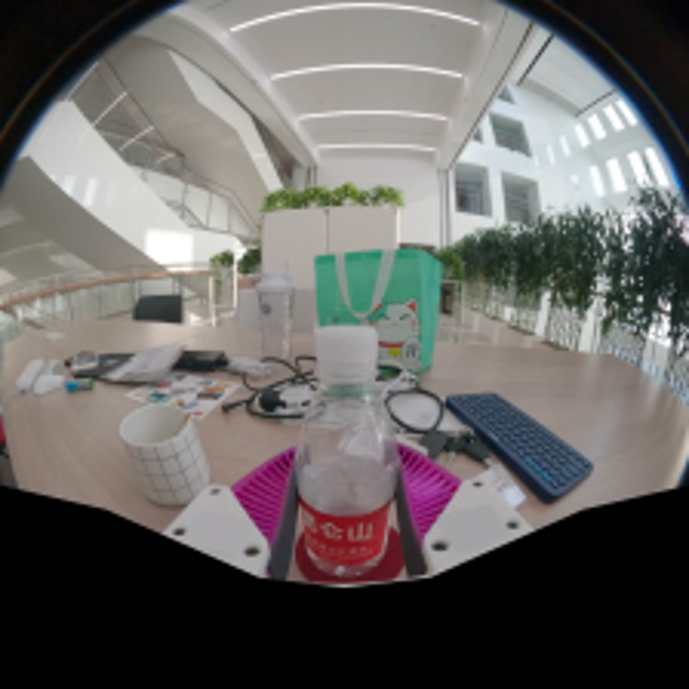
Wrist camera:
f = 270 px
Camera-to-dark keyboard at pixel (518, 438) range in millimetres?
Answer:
About 293 mm.
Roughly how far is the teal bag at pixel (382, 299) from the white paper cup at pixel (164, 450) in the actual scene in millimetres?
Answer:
About 440 mm.
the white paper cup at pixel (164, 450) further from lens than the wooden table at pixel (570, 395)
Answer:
No.
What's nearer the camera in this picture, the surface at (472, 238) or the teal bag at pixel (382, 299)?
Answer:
The teal bag at pixel (382, 299).
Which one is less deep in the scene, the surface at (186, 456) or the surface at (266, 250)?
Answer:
The surface at (186, 456).
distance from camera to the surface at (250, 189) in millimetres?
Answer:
About 5319 mm.
